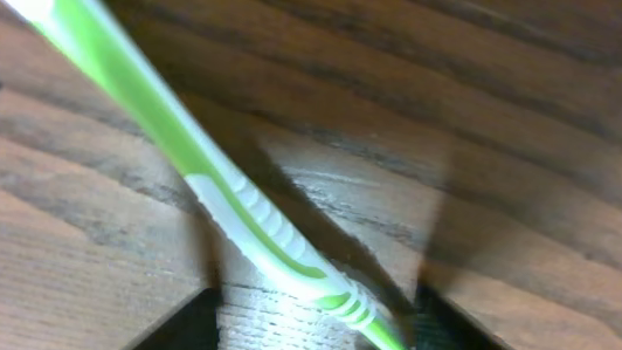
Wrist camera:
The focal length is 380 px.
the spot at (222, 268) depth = 9 cm
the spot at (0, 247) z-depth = 9 cm
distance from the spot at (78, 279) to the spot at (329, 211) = 7 cm
